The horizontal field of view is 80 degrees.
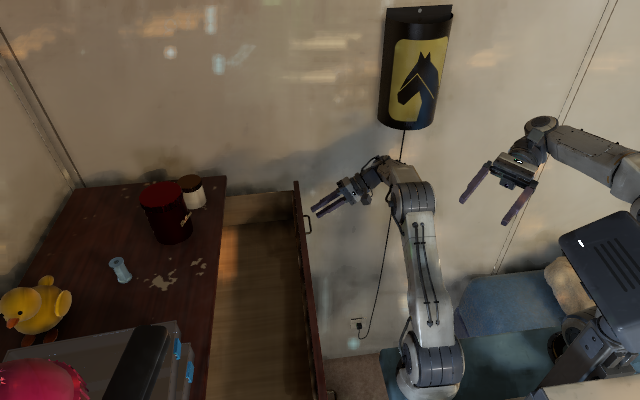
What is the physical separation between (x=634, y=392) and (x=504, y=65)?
0.942m

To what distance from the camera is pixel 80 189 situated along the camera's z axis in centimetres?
119.1

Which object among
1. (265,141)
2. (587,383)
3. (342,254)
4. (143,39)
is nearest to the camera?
(587,383)

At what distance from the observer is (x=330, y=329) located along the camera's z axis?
6.648 feet

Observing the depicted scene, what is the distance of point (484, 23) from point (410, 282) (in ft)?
2.552

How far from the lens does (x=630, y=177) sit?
65.7cm

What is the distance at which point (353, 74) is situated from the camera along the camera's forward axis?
1.129m

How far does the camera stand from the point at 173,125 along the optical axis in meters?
1.162

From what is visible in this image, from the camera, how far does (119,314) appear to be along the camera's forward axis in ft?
2.771

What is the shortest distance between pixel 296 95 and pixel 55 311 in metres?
0.811

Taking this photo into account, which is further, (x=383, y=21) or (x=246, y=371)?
(x=383, y=21)

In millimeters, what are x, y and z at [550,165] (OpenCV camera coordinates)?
(888, -133, 1463)

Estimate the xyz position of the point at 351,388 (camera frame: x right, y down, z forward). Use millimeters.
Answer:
(174, 1044, 2104)

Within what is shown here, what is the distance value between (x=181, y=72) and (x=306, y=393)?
0.901 metres

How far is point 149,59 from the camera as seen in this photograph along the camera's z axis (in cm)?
103.0

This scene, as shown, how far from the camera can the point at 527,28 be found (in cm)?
110.5

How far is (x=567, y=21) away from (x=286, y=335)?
1.198 meters

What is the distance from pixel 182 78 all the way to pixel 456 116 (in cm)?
86.9

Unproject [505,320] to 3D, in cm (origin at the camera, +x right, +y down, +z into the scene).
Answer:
(76.0, 49.4, 155.7)

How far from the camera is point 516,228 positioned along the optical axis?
167.7cm

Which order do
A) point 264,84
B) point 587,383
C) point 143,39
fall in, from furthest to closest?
point 264,84 → point 143,39 → point 587,383

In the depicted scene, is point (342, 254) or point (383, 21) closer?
point (383, 21)
